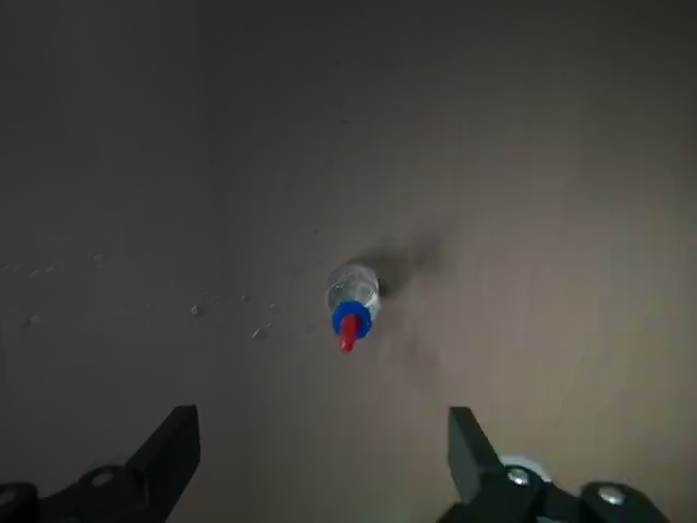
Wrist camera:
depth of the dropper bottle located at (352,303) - 370 mm
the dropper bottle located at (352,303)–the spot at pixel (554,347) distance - 278 mm
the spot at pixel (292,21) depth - 400 mm
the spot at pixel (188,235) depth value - 458 mm
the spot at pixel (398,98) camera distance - 419 mm
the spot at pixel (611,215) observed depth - 452 mm
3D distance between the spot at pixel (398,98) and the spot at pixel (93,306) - 408 mm
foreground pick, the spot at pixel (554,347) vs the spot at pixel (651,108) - the spot at pixel (651,108)
